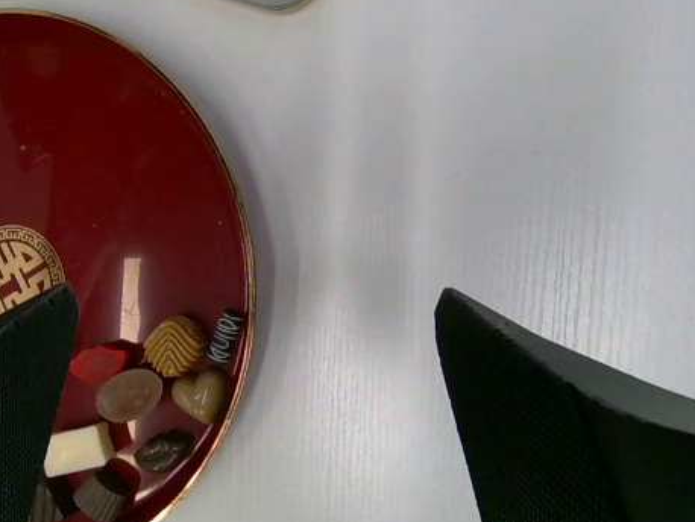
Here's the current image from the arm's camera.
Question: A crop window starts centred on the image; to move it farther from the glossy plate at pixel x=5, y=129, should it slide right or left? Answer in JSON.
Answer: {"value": "right"}

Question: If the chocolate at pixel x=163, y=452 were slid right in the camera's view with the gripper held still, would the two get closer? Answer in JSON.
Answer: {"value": "yes"}

